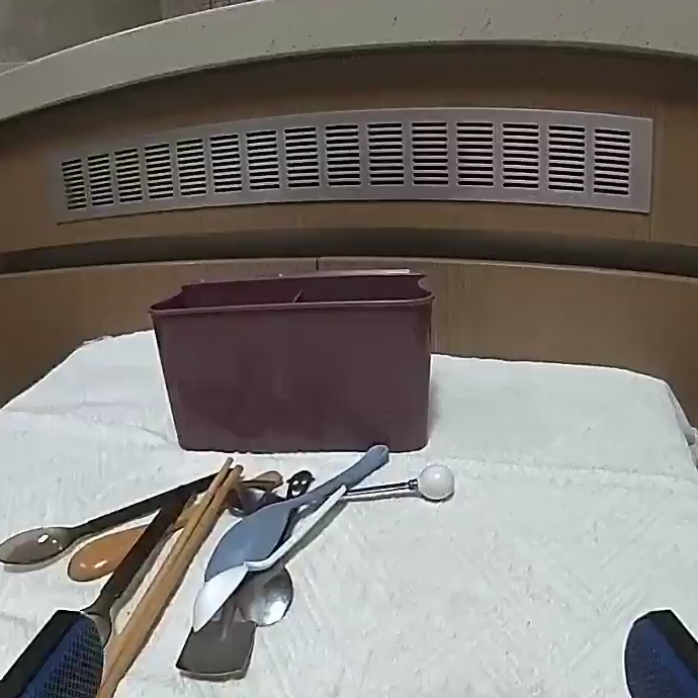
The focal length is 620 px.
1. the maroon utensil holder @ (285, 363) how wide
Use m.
0.179 m.
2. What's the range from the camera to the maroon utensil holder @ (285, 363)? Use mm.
396 mm.
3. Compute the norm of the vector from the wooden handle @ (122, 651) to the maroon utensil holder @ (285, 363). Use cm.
20.8 cm.
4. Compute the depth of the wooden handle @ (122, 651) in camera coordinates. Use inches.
10.4 in.
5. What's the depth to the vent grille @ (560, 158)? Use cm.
45.1 cm.
